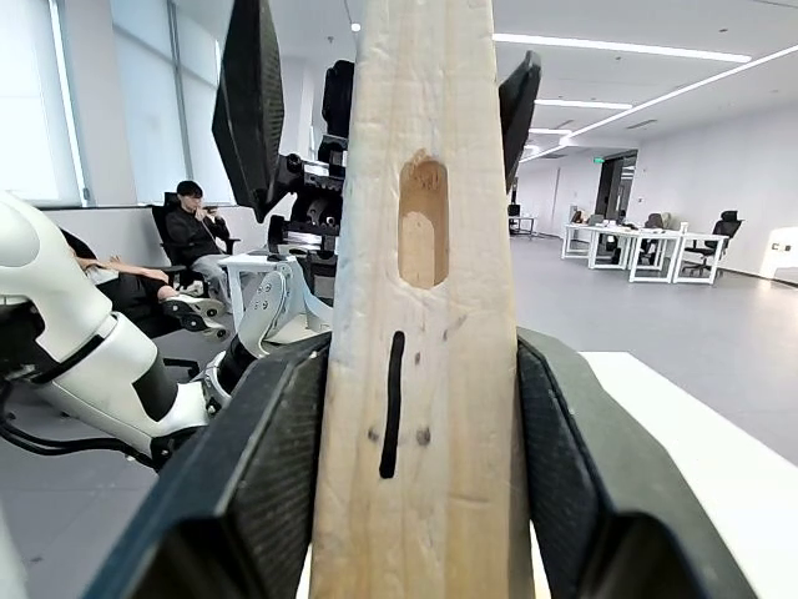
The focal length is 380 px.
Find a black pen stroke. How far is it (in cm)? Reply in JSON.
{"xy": [389, 406], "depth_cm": 7.5}
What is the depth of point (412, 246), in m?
0.089
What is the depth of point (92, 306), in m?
0.255
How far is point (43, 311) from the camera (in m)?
0.230
